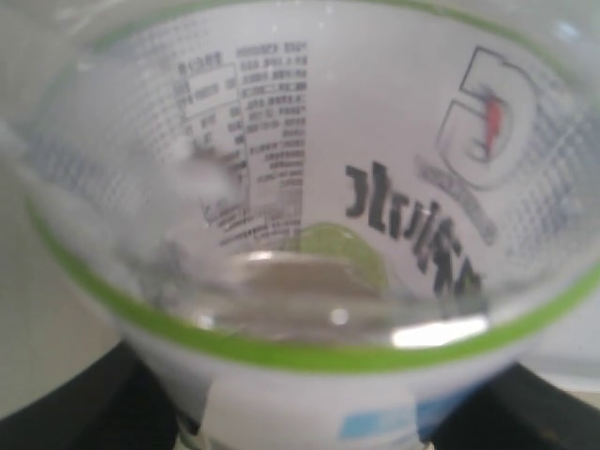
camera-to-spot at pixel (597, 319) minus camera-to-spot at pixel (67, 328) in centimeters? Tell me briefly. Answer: by 6.4 centimeters
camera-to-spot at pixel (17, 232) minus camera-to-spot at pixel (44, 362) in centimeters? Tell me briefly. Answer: by 2.9 centimeters
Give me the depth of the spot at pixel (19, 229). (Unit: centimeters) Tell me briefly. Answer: About 19.7 centimeters.
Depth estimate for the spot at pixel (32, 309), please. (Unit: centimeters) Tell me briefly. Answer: 17.7 centimeters or so.
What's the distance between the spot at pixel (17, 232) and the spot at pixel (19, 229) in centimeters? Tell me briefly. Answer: Approximately 0.2 centimeters.
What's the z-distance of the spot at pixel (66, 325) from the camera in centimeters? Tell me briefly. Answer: Approximately 17.6 centimeters.
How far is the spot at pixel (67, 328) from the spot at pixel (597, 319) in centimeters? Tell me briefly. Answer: 24.9 centimeters
